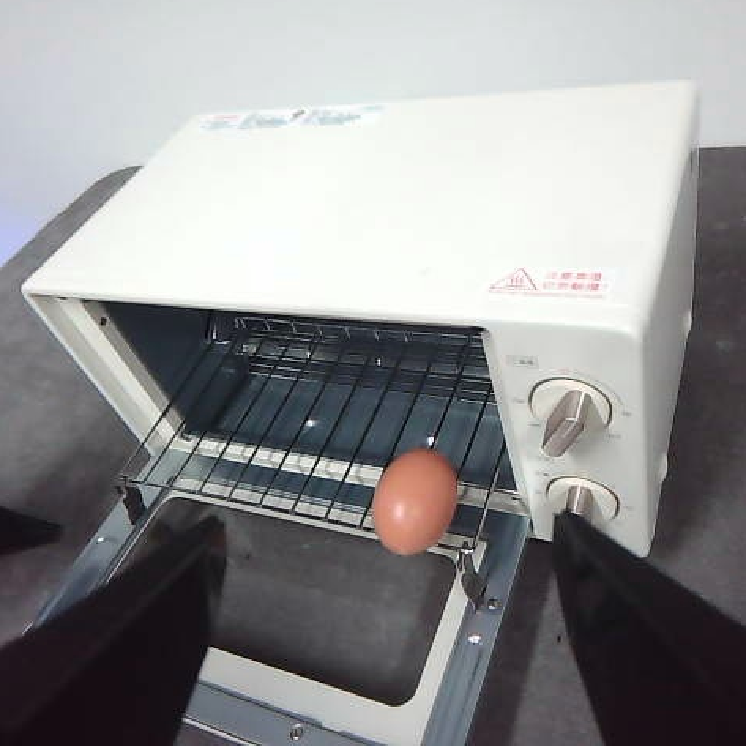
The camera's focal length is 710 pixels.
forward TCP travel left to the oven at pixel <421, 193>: 28.6 centimetres
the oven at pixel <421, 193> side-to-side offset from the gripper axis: right: 1.8 centimetres
